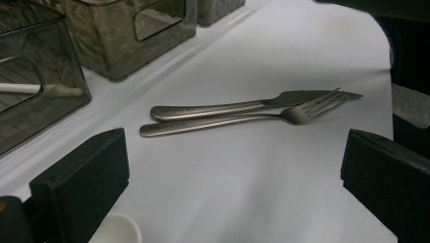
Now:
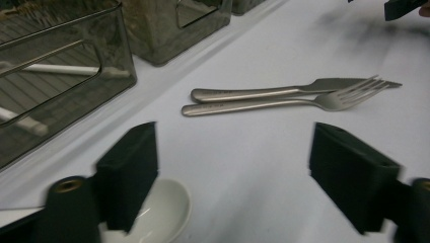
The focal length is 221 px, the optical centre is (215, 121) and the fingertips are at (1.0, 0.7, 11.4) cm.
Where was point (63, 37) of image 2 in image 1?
out of view
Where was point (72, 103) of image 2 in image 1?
[9, 127]
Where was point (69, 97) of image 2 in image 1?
[5, 120]
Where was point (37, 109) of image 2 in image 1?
out of view
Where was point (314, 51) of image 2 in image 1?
[280, 63]
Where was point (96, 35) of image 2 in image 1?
[34, 51]
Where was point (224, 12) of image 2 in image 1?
[189, 24]
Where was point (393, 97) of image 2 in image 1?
[356, 109]
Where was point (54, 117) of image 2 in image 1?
out of view
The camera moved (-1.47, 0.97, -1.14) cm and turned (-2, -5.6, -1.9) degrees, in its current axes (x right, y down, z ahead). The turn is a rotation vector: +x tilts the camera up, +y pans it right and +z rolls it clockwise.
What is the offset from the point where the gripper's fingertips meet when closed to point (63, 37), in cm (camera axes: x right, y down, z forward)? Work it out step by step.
Same point in image 1: out of view, so can't triangulate
Depth ≈ 14.9 cm
Right of the camera ≈ -10.4 cm
Down from the camera ≈ -5.7 cm
Offset = (right, down, depth) - fingertips = (-10.4, -5.7, 14.9) - (1.0, 0.7, 11.4) = (-11.4, -6.4, 3.5) cm
Between the fingers? no
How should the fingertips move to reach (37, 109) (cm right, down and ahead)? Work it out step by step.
Same point in image 1: out of view, so can't triangulate
Depth ≈ 15.6 cm
Right of the camera = (x - centre x) × depth / focal length = (37 - 215) × 15.6 / 221 = -12.6 cm
Down from the camera = (y - centre y) × depth / focal length = (109 - 121) × 15.6 / 221 = -0.8 cm
Offset = (right, down, depth) - fingertips = (-12.6, -0.8, 15.6) - (1.0, 0.7, 11.4) = (-13.6, -1.5, 4.2) cm
Between the fingers? no
